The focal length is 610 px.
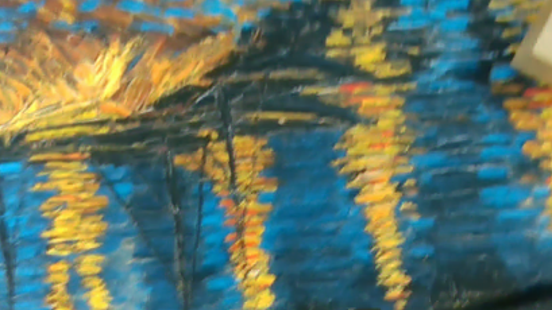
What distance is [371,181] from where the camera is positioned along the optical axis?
19.09 inches

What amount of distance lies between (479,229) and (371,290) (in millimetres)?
99

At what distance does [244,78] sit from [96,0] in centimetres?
13.9

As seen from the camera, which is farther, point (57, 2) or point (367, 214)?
point (57, 2)

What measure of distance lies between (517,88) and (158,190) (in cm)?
30.0

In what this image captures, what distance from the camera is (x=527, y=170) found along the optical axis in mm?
468

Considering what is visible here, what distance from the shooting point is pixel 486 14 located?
47.4cm

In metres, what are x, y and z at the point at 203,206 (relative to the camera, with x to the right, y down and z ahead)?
(-0.059, 0.043, 0.505)

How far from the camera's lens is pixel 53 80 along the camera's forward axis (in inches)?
20.60

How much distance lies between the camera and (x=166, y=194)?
508 mm

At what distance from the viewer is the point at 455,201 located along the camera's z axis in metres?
0.476

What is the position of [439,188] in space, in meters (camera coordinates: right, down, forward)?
(0.130, 0.026, 0.478)

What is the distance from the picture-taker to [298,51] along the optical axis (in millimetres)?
495

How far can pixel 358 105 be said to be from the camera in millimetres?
488

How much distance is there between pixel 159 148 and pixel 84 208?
0.079 metres

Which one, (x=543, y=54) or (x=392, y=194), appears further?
(x=392, y=194)

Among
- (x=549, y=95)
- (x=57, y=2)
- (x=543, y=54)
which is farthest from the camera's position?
(x=57, y=2)

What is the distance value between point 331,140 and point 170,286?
17.8 cm

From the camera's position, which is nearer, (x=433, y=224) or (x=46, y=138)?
(x=433, y=224)

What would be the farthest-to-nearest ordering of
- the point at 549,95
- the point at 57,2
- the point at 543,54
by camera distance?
the point at 57,2
the point at 549,95
the point at 543,54

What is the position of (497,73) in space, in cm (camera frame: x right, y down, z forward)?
(17.5, -6.5, 47.2)

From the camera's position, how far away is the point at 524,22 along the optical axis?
0.470m
